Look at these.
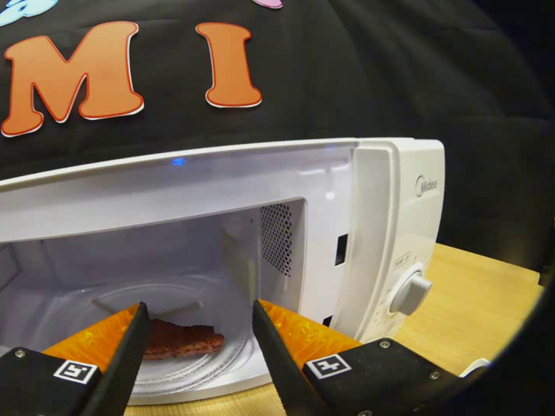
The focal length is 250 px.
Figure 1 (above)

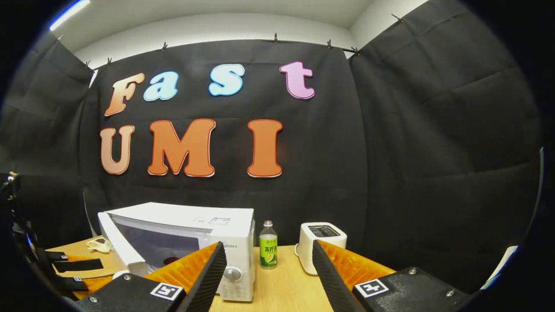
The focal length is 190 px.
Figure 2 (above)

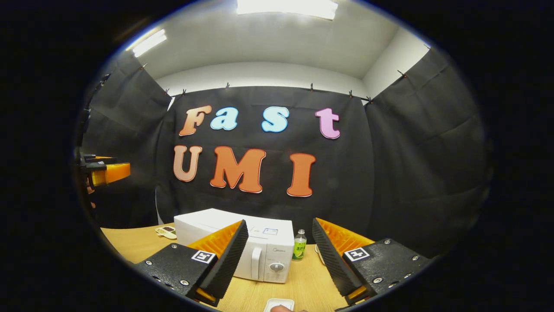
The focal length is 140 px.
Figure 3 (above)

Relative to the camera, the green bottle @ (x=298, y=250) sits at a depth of 19 inches.
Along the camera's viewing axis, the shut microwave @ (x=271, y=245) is 12 inches out.
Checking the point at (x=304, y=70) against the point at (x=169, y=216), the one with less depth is the point at (x=169, y=216).
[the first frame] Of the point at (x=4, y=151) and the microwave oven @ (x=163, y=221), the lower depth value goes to the microwave oven @ (x=163, y=221).
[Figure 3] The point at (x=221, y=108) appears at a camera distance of 38 inches.
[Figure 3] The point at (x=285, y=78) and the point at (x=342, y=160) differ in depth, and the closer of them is the point at (x=342, y=160).
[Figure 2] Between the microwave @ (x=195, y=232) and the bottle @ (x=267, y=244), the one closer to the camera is the microwave.
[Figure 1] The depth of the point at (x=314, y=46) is 26 inches.
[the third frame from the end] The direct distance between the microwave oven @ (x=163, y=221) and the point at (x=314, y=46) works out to 34 inches.
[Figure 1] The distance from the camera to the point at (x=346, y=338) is 4 inches.
